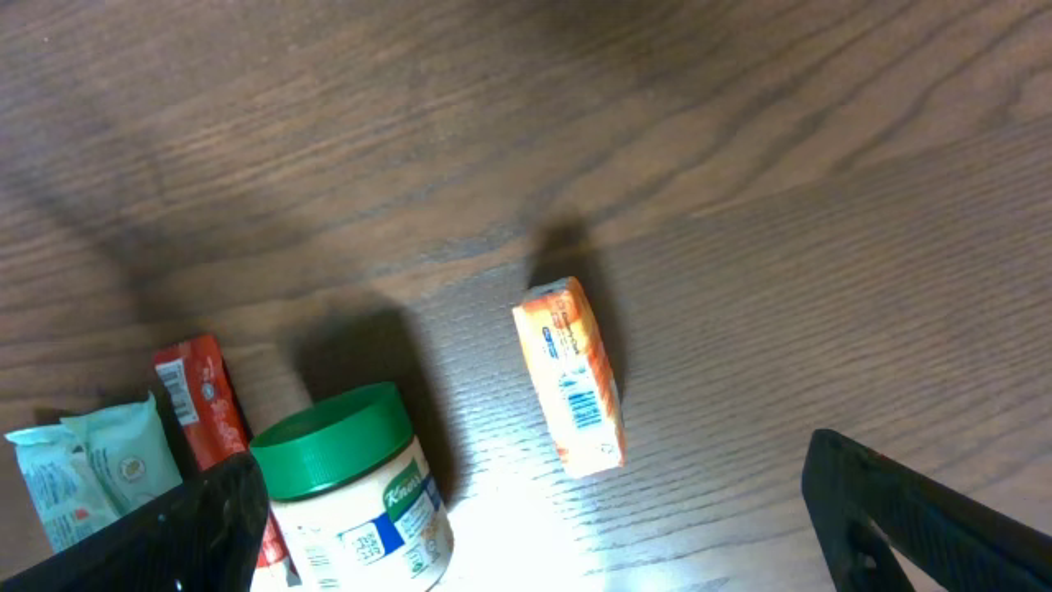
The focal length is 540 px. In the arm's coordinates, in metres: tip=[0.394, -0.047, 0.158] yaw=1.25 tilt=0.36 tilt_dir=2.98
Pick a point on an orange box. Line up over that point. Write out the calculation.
Orange box: pixel (561, 339)
Going straight down, the gripper lands at: (540, 361)
Offset right in the picture ≈ 0.009 m
Offset up in the picture ≈ 0.009 m
Picture right, in the arm's axes = (cos(yaw), sin(yaw)) = (cos(1.25), sin(1.25)) = (0.315, 0.949)
Picture up, in the arm's axes = (-sin(yaw), cos(yaw)) = (-0.949, 0.315)
Move = offset right × picture right + offset up × picture up = 0.009 × (0.315, 0.949) + 0.009 × (-0.949, 0.315) = (-0.006, 0.011) m
Goal = tip + move = (0.394, -0.047) + (-0.006, 0.011) = (0.388, -0.036) m
Length of the move = √((-0.006)² + 0.011²) = 0.013 m
Already lined up (within 0.02 m)? 0.013 < 0.02, so yes
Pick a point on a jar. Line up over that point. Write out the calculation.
Jar: pixel (355, 502)
Going straight down, the gripper lands at: (540, 361)
Offset right in the picture ≈ -0.072 m
Offset up in the picture ≈ -0.056 m
Picture right, in the arm's axes = (cos(yaw), sin(yaw)) = (cos(1.25), sin(1.25)) = (0.315, 0.949)
Picture up, in the arm's axes = (-sin(yaw), cos(yaw)) = (-0.949, 0.315)
Move = offset right × picture right + offset up × picture up = -0.072 × (0.315, 0.949) + (-0.056) × (-0.949, 0.315) = (0.030, -0.086) m
Goal = tip + move = (0.394, -0.047) + (0.030, -0.086) = (0.424, -0.133) m
Length of the move = √(0.030² + (-0.086)²) = 0.091 m
Already lined up (within 0.02 m)? 0.091 ≥ 0.02, so no
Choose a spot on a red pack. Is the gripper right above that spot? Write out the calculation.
Red pack: pixel (188, 364)
Going straight down, the gripper lands at: (540, 361)
Offset right in the picture ≈ -0.179 m
Offset up in the picture ≈ -0.014 m
Picture right, in the arm's axes = (cos(yaw), sin(yaw)) = (cos(1.25), sin(1.25)) = (0.315, 0.949)
Picture up, in the arm's axes = (-sin(yaw), cos(yaw)) = (-0.949, 0.315)
Move = offset right × picture right + offset up × picture up = -0.179 × (0.315, 0.949) + (-0.014) × (-0.949, 0.315) = (-0.043, -0.174) m
Goal = tip + move = (0.394, -0.047) + (-0.043, -0.174) = (0.351, -0.221) m
Length of the move = √((-0.043)² + (-0.174)²) = 0.179 m
Lined up (within 0.02 m)? 0.179 ≥ 0.02, so no
